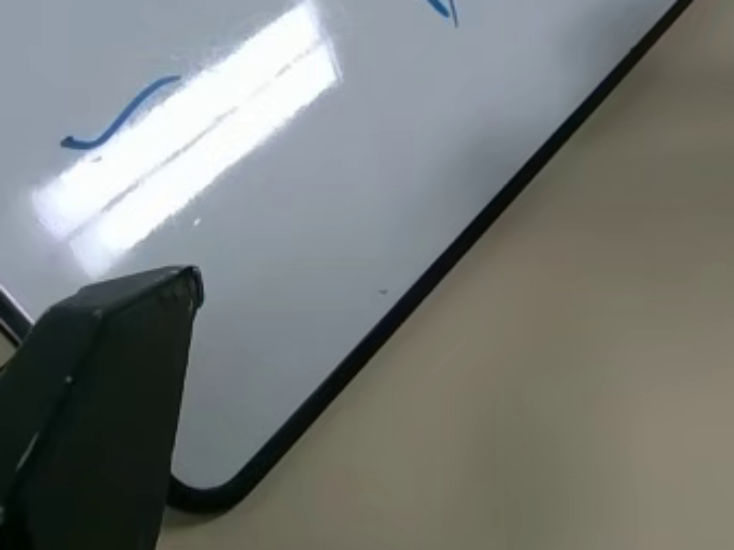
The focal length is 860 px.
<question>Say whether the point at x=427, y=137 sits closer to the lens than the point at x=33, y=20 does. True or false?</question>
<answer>False</answer>
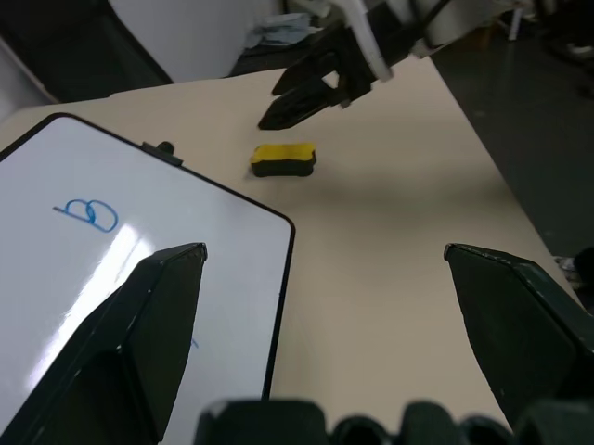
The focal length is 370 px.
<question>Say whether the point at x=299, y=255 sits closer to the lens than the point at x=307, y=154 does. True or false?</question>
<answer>True</answer>
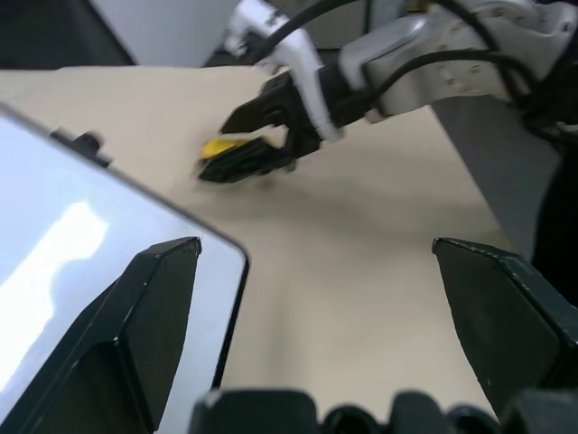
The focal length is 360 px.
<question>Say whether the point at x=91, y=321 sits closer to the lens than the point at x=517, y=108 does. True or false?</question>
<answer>True</answer>
